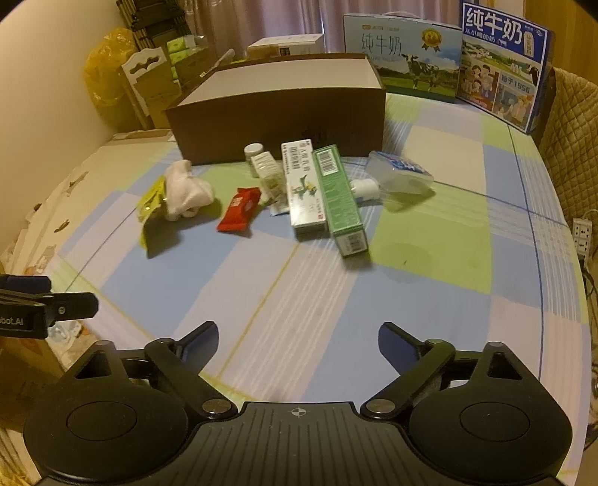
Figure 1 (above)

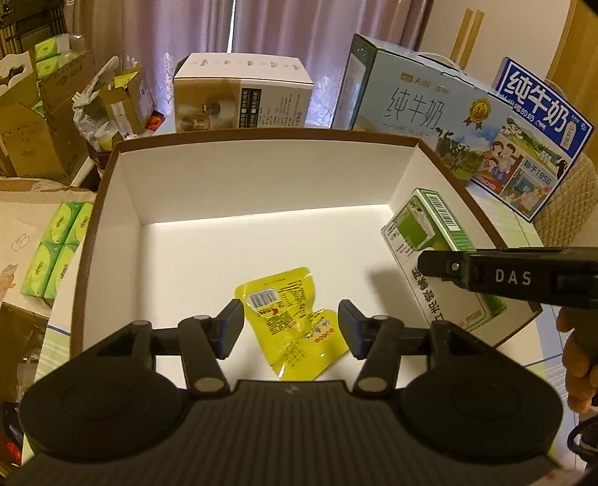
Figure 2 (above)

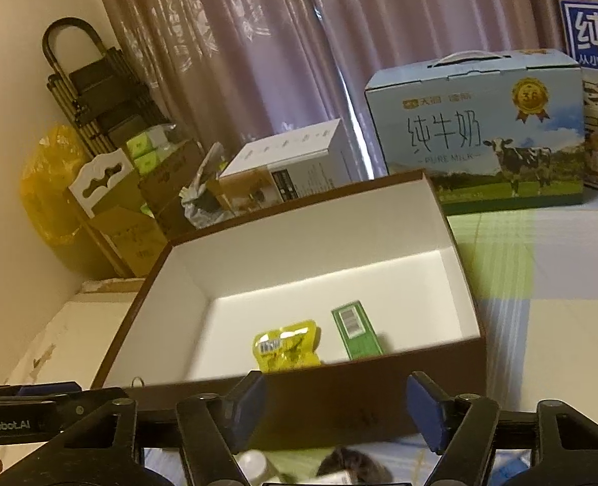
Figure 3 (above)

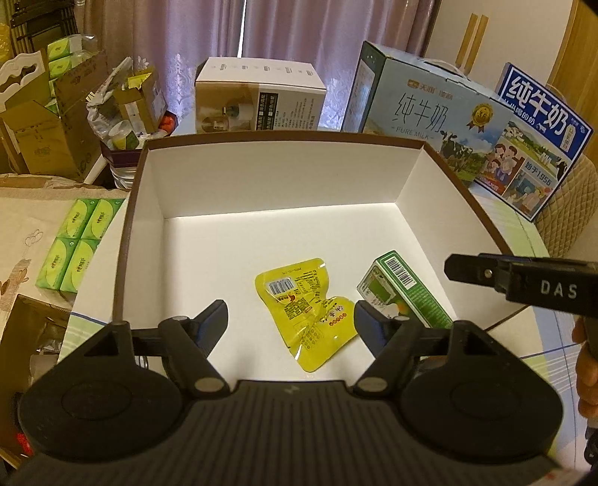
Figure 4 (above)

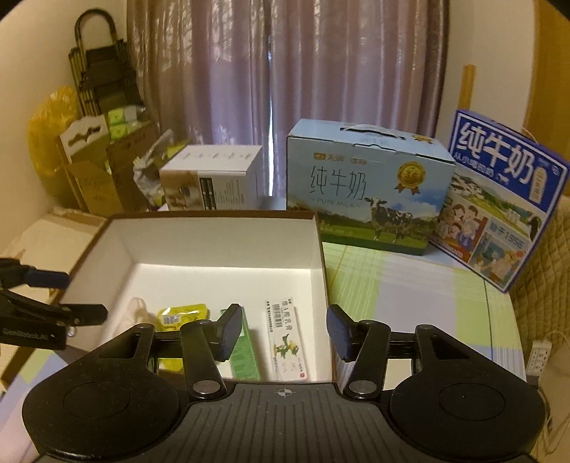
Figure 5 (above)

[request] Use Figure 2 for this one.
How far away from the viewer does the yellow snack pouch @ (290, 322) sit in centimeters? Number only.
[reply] 24.7
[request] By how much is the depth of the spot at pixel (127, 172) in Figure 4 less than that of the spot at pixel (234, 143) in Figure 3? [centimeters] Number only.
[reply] 91.8
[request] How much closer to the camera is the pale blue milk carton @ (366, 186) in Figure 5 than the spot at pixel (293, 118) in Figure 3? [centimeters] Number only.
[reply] 118.4
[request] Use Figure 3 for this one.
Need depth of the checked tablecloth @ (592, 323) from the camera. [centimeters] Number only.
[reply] 29.2
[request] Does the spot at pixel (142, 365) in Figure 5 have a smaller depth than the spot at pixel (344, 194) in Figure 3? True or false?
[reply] true
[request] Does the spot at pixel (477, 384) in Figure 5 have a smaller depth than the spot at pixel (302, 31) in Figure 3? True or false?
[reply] true
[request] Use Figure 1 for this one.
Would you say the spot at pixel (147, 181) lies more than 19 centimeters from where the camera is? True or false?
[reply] true
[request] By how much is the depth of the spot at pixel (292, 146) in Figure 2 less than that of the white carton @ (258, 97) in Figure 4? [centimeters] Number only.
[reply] 6.8
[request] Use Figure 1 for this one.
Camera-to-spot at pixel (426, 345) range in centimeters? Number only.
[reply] 8.9
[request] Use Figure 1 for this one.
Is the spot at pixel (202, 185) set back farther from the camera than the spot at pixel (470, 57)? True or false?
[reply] false
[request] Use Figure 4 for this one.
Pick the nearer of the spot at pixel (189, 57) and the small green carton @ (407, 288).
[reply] small green carton @ (407, 288)
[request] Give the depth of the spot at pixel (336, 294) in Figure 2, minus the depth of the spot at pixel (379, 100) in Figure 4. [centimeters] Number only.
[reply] -7.3
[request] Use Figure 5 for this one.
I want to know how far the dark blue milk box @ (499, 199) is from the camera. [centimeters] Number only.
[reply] 34.7
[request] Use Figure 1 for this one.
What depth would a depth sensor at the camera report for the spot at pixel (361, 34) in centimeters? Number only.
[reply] 48.0
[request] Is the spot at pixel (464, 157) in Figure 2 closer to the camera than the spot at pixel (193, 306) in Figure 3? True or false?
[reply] true
